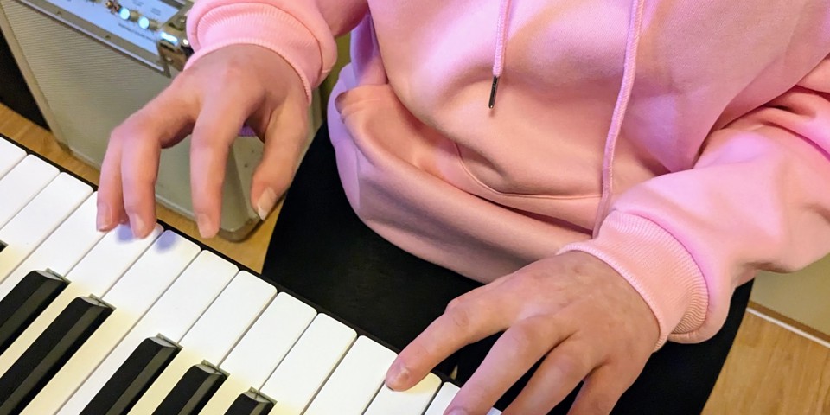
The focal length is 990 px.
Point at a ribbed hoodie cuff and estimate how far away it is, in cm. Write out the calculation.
Location: (652, 271)
Edge pixels: (605, 219), (702, 322)
Apparent size = √((702 - 605)² + (322 - 219)²) = 141 px
Physical size ≈ 7.5 cm
Distance from the camera = focal length · physical size / apparent size = 990 · 7.5 / 141 = 52.7 cm
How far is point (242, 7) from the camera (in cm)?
61.0
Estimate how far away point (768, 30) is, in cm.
52.6
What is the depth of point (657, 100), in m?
0.58
